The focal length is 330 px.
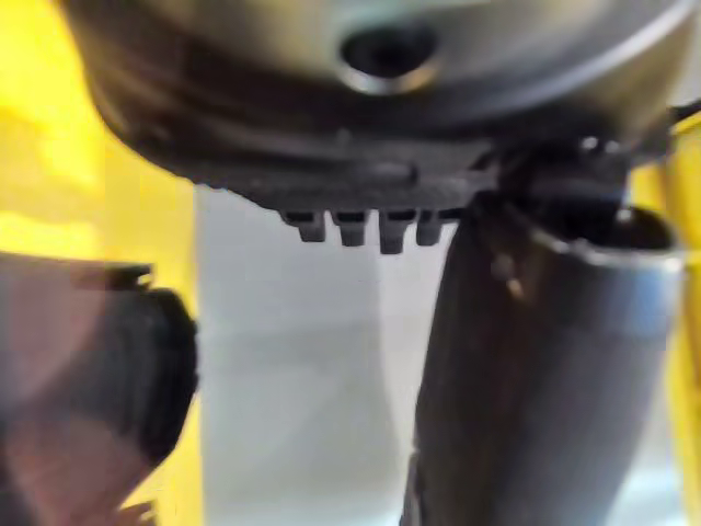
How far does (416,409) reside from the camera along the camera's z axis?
8.2 cm

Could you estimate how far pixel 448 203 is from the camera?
0.07m

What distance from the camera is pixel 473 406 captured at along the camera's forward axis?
0.207ft

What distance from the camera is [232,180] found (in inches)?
2.37

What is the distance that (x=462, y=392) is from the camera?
2.57 inches

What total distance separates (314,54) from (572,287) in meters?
0.05

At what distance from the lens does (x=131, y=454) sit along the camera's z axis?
17.2cm

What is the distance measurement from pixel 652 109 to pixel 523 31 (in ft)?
0.09

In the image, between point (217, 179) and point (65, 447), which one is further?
point (65, 447)

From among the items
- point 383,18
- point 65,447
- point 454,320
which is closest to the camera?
point 383,18

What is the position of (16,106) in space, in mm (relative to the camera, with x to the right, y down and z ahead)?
(-167, -83, 152)

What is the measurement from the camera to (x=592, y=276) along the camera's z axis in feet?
0.15

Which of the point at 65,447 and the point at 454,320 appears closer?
the point at 454,320

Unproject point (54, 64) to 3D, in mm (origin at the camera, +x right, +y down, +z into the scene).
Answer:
(-174, -121, 178)

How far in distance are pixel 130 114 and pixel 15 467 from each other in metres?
0.14

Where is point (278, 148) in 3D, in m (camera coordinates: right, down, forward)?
(-0.014, -0.022, 0.054)

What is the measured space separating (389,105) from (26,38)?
0.737 feet

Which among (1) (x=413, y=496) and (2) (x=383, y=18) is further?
(1) (x=413, y=496)

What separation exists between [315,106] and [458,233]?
0.03 m

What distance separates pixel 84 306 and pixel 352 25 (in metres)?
0.20

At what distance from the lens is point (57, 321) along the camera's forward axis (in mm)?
153

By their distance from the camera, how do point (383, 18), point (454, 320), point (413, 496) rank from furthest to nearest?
1. point (413, 496)
2. point (454, 320)
3. point (383, 18)

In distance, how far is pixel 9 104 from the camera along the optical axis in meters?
0.15
